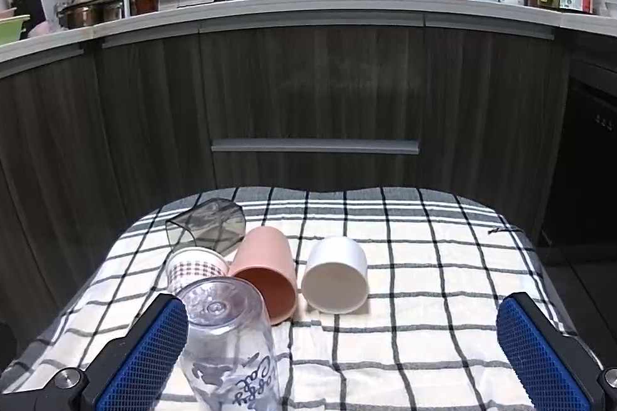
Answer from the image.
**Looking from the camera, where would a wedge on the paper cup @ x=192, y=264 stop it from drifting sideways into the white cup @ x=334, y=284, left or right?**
Right

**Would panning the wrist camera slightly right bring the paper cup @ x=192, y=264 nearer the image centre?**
No

